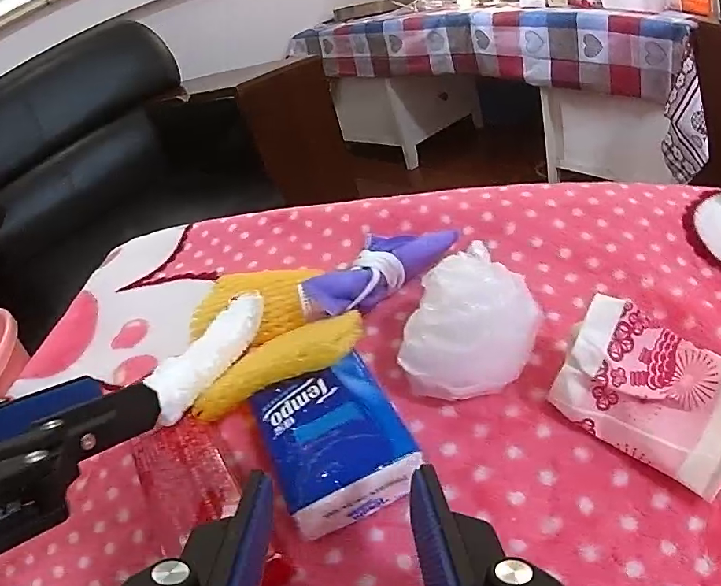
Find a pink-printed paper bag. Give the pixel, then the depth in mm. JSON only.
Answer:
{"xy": [662, 397], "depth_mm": 156}

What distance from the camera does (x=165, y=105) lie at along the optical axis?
972mm

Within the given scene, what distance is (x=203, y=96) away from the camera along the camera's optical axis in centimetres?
83.1

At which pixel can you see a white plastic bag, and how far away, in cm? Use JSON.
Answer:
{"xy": [469, 326], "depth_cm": 18.8}

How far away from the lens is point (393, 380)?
231mm

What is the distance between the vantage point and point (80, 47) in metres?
1.005

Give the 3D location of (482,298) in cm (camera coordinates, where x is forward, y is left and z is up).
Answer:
(18.8, -4.8, -0.2)

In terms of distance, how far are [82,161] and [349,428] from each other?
1.108m

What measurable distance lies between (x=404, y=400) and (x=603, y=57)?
3.436 ft

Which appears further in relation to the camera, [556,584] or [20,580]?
[20,580]

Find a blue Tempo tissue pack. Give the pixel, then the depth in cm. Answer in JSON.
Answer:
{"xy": [330, 444], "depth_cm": 17.5}

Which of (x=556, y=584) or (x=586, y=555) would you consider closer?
(x=556, y=584)

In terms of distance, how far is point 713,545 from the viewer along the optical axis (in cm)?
12.4

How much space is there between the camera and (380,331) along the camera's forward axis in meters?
0.260

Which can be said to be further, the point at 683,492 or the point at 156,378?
the point at 156,378

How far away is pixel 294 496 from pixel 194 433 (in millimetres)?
63

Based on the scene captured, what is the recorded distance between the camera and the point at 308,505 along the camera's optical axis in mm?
159

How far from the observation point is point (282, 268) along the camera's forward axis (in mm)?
332

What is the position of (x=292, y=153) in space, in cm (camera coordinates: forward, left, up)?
(84.0, 11.9, 25.2)

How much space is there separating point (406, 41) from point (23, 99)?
1039 mm
